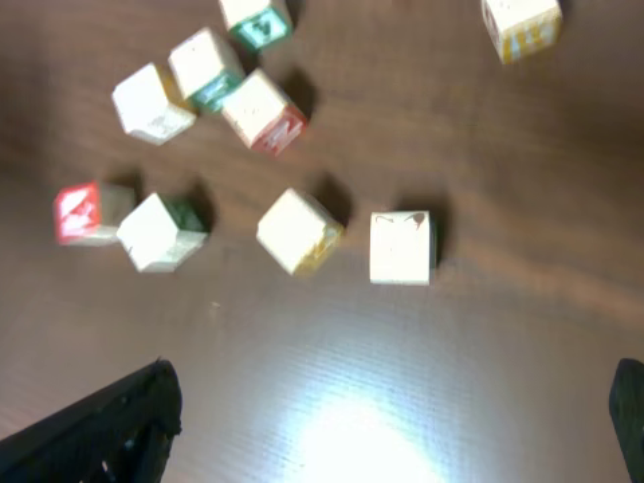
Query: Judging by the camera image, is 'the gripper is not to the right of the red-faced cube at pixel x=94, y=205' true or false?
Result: False.
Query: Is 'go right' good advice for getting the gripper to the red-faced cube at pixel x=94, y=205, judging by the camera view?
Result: No.
